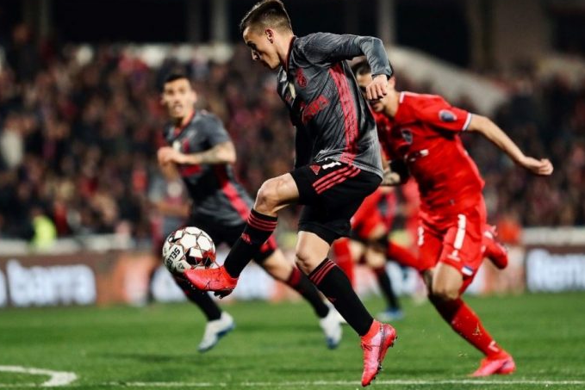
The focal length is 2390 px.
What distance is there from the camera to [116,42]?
208 feet

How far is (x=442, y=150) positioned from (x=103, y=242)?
23957mm

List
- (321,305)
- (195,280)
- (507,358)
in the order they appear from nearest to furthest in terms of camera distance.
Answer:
(195,280)
(507,358)
(321,305)

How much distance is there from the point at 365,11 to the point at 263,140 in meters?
21.7

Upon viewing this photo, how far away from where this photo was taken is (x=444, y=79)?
61.3m

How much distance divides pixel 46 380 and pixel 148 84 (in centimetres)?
3263

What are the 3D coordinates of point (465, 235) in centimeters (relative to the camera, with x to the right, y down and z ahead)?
(130, 30, 1795)

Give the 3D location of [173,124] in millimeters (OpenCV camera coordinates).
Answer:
(-1105, -656, 22235)

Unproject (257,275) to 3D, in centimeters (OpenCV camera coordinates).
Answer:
(-60, 137, 4056)

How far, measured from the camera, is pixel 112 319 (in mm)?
32873

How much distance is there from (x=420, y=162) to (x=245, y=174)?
27393 millimetres

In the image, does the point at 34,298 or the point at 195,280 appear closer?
the point at 195,280

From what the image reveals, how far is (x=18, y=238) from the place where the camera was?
4156cm

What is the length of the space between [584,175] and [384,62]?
3793 cm

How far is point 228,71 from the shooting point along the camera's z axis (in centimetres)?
5191

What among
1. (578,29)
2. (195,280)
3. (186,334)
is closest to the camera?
(195,280)

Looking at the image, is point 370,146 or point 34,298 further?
point 34,298

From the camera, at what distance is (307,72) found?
1466cm

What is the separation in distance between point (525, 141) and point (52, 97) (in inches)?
426

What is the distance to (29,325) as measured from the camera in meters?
31.6

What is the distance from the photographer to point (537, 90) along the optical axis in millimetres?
57378

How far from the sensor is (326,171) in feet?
47.7

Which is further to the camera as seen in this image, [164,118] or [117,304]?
[164,118]
